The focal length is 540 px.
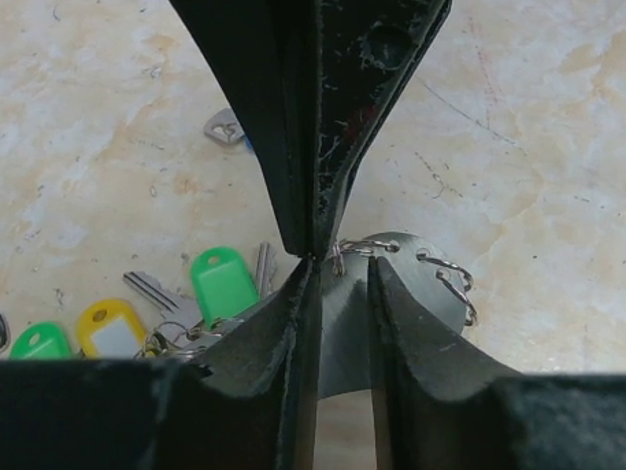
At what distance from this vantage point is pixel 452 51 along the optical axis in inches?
11.15

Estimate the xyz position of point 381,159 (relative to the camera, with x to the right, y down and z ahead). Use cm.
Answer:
(3.2, -3.6, 25.0)

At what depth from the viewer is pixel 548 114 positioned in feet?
0.83

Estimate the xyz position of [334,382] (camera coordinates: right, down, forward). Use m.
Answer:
(0.006, 0.042, 0.157)

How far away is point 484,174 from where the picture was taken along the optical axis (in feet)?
0.78

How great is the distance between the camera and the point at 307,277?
0.13m

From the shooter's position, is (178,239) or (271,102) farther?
(178,239)

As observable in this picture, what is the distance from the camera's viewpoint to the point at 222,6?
0.08m

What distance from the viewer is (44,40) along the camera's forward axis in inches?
13.01

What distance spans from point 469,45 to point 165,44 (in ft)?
0.58

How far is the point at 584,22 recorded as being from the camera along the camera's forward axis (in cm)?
28.4

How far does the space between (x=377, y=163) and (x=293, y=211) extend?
129mm

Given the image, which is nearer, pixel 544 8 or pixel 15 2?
pixel 544 8

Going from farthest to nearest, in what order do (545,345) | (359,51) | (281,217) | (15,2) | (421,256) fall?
1. (15,2)
2. (545,345)
3. (421,256)
4. (281,217)
5. (359,51)

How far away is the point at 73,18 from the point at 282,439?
0.35 metres

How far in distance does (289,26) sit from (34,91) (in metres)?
0.27

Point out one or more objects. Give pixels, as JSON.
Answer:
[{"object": "silvery keyring plate", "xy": [344, 332]}]

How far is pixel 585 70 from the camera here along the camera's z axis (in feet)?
0.87
